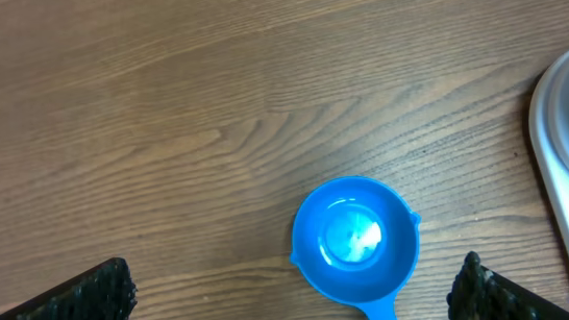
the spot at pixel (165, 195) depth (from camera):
313 mm
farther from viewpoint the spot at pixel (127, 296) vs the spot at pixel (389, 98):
the spot at pixel (389, 98)
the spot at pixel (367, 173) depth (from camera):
287 mm
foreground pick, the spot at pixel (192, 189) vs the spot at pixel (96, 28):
the spot at pixel (192, 189)
